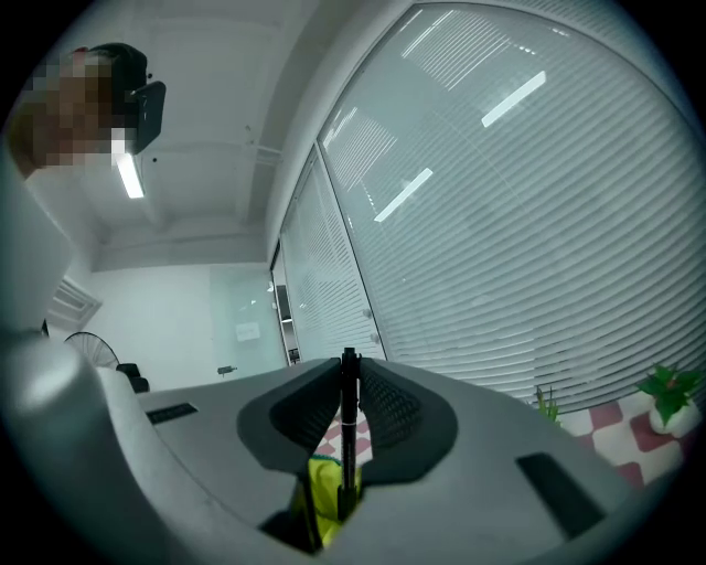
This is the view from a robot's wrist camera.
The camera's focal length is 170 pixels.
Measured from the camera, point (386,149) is 50.8cm away.
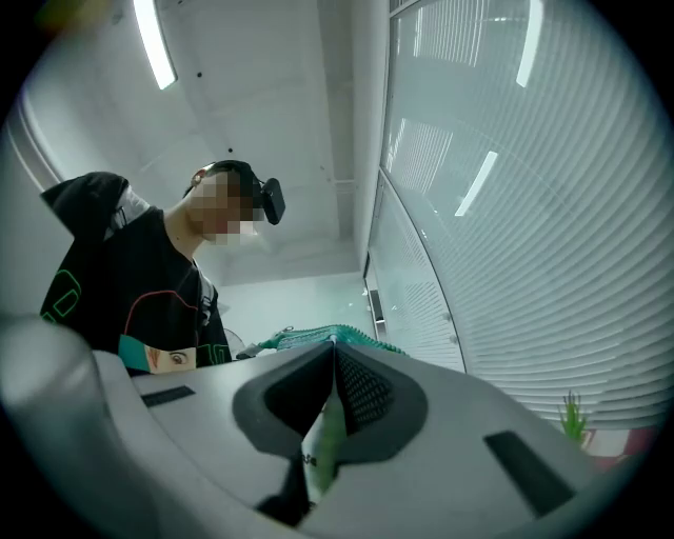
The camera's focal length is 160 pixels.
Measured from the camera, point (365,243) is 215.3cm away.
